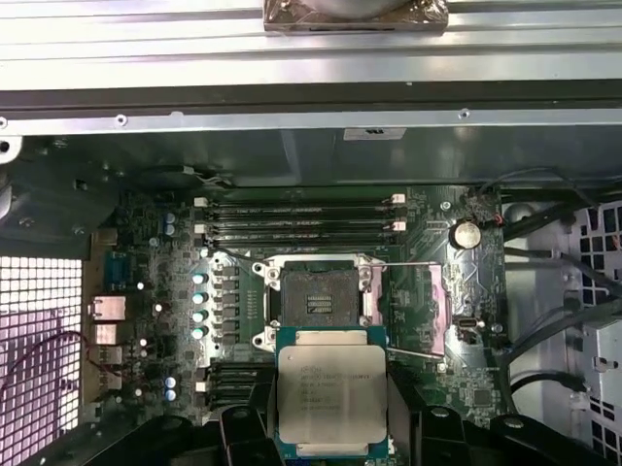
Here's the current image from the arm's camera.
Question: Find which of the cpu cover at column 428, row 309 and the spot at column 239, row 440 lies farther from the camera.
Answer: The cpu cover at column 428, row 309

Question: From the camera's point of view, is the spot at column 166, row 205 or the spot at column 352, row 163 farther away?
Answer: The spot at column 166, row 205

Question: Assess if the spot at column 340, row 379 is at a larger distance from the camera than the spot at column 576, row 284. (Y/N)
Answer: N

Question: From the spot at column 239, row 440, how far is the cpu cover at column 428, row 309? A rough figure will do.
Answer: 225 mm

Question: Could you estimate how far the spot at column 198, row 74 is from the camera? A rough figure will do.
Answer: 334 mm

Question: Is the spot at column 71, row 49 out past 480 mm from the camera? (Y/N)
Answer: N

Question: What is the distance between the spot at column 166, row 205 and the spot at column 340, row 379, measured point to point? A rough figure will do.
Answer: 212 mm

